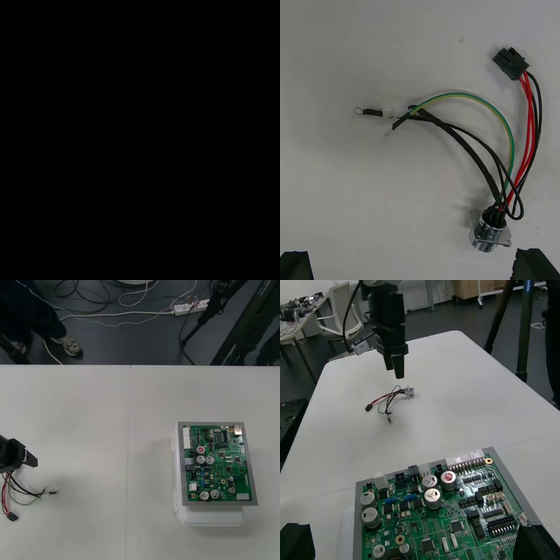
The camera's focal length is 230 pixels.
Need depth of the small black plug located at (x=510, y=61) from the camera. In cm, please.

19.2 centimetres from the camera.

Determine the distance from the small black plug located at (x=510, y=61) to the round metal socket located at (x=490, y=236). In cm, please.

Just about 15.1 centimetres.

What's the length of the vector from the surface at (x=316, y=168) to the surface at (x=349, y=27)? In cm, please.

Roughly 13.3 centimetres in a straight line.

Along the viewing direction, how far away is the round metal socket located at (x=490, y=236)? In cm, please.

About 19.6 centimetres.

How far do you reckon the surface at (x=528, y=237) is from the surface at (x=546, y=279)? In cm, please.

About 15.3 centimetres, straight-line.

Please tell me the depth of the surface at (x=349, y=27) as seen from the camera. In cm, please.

20.3 centimetres or so.

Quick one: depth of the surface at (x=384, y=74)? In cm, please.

Roughly 20.6 centimetres.

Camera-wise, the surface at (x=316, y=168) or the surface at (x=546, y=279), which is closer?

The surface at (x=546, y=279), by the look of it.

